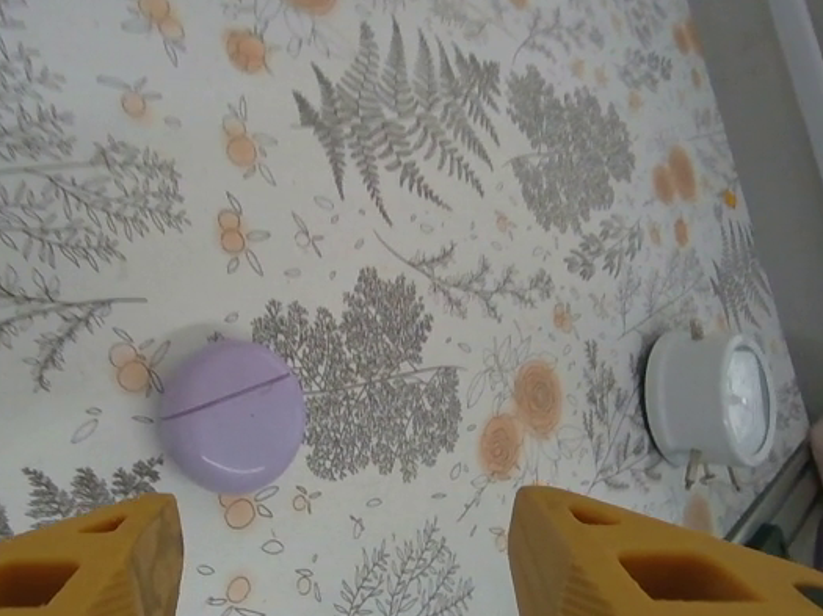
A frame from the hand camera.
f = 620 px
<question>Would turning the camera to the left make the closed lilac charging case seen at x=231, y=414 drift toward the edge of the frame?</question>
<answer>No.</answer>
<question>If something struck the closed lilac charging case seen at x=231, y=414 on its right as seen in the photo, would the closed lilac charging case seen at x=231, y=414 move toward the middle or the edge of the frame?</question>
<answer>The edge.</answer>
